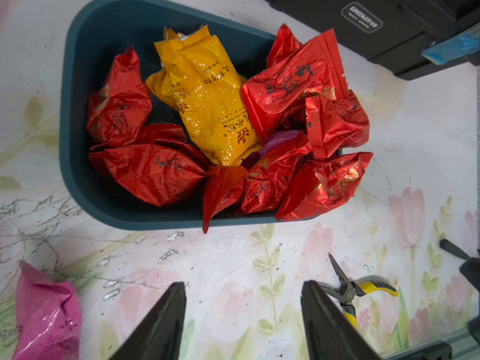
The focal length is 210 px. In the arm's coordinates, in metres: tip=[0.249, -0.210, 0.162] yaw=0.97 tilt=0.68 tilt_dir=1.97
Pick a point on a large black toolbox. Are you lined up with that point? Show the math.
Large black toolbox: pixel (386, 24)
Spot straight below the gripper: (190, 235)
Offset right in the image ~ 0.230 m
Offset up in the image ~ 0.243 m
Image right, in the arm's axes = (cos(yaw), sin(yaw)) = (cos(0.97), sin(0.97)) = (0.565, 0.825)
Image up, in the arm's axes = (-sin(yaw), cos(yaw)) = (-0.825, 0.565)
Move = offset right * image right + offset up * image up = 0.230 * (0.565, 0.825) + 0.243 * (-0.825, 0.565) = (-0.071, 0.327) m
Goal = tip + move = (0.249, -0.210) + (-0.071, 0.327) = (0.178, 0.117) m
Length of the move = sqrt((-0.071)**2 + 0.327**2) = 0.335 m
Lined up (within 0.02 m)? 0.335 >= 0.02, so no
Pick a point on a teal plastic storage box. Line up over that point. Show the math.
Teal plastic storage box: pixel (123, 19)
Spot straight below the gripper: (190, 235)
Offset right in the image ~ -0.063 m
Offset up in the image ~ 0.165 m
Image right, in the arm's axes = (cos(yaw), sin(yaw)) = (cos(0.97), sin(0.97)) = (0.565, 0.825)
Image up, in the arm's axes = (-sin(yaw), cos(yaw)) = (-0.825, 0.565)
Move = offset right * image right + offset up * image up = -0.063 * (0.565, 0.825) + 0.165 * (-0.825, 0.565) = (-0.172, 0.041) m
Goal = tip + move = (0.249, -0.210) + (-0.172, 0.041) = (0.077, -0.169) m
Length of the move = sqrt((-0.172)**2 + 0.041**2) = 0.177 m
Lined up before moving (within 0.02 m)? 0.177 >= 0.02, so no
